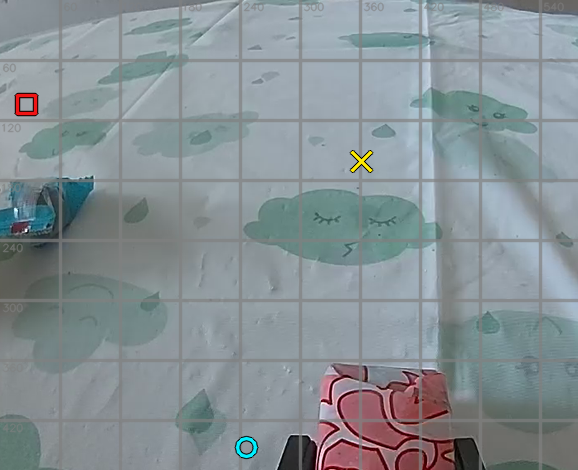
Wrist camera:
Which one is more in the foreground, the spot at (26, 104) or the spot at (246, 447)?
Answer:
the spot at (246, 447)
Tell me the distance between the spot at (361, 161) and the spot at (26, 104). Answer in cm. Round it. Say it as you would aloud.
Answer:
twenty-eight centimetres
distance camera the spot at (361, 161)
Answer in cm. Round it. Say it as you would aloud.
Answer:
twenty-three centimetres
